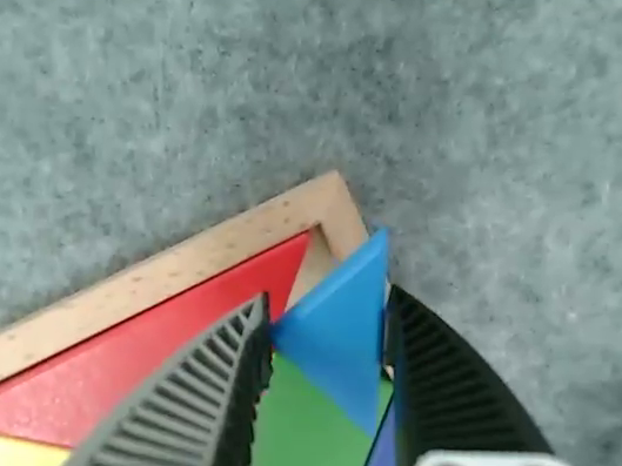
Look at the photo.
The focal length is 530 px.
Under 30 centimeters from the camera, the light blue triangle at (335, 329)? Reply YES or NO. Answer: YES
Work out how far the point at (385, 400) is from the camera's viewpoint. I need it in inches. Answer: Around 5.6 inches.
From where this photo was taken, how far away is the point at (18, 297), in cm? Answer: I'd estimate 13.3 centimeters.
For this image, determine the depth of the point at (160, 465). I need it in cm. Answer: Estimated at 7.9 centimeters.
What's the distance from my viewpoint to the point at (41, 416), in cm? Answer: Maybe 12.8 centimeters.
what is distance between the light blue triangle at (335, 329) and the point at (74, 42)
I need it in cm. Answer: Estimated: 9.0 centimeters.
